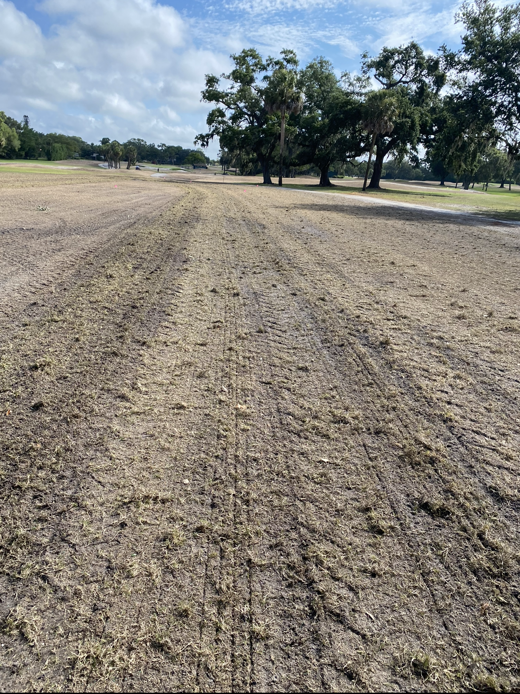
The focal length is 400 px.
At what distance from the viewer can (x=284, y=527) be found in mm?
2025

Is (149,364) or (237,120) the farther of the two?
(237,120)

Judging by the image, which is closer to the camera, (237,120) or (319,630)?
(319,630)

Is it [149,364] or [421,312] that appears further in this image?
[421,312]

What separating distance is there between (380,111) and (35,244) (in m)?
35.9

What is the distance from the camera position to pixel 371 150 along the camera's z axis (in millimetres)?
39625

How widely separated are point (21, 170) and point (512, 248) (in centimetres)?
4346

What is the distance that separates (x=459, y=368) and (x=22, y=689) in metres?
3.66

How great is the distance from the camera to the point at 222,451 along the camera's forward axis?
2.53m

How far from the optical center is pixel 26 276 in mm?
5543

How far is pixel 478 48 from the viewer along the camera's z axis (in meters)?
22.2

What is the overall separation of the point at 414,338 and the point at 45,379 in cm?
352

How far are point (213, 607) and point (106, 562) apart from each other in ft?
1.74

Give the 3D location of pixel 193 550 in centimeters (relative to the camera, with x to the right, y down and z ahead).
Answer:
(-31, 94, 188)

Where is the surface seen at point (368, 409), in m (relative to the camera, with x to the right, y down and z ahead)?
(0.81, 0.47, 3.03)

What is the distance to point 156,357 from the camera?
11.9ft

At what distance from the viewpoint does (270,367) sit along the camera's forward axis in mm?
3609

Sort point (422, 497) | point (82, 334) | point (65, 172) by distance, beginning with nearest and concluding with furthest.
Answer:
point (422, 497) < point (82, 334) < point (65, 172)

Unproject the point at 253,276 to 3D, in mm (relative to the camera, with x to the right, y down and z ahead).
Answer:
(-100, -1086, 6258)

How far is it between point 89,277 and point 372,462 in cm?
471

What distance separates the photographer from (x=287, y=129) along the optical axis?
42.9m

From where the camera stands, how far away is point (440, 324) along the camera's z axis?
4.72 meters

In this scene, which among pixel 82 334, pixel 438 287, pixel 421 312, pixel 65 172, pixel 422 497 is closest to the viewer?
pixel 422 497
